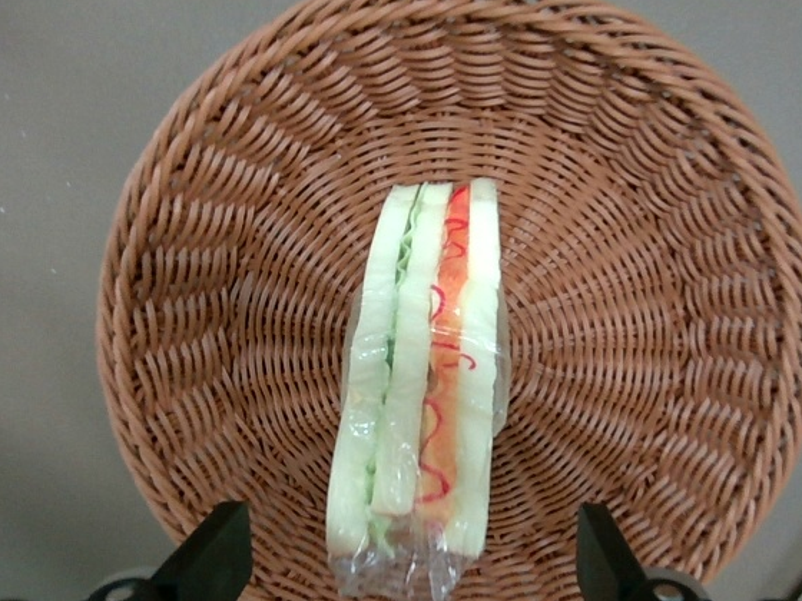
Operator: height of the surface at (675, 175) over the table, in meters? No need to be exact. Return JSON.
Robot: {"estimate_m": 0.04}
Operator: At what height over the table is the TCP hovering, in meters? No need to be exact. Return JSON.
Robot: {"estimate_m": 0.12}
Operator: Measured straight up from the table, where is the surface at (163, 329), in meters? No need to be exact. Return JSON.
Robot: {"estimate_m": 0.04}
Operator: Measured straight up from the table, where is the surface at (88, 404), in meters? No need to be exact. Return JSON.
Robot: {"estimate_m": 0.00}
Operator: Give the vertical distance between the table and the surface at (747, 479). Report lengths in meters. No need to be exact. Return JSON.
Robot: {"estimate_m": 0.06}
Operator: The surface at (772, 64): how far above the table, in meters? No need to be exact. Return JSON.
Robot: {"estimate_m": 0.00}
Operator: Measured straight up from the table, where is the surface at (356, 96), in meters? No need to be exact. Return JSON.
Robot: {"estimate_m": 0.03}
